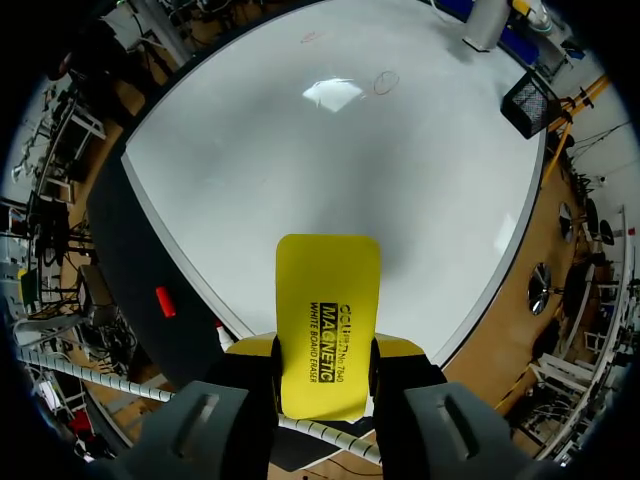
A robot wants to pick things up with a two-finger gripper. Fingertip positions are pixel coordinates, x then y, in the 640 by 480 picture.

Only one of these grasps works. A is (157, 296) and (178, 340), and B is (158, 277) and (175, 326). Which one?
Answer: B

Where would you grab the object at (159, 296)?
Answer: [[159, 269], [178, 332]]

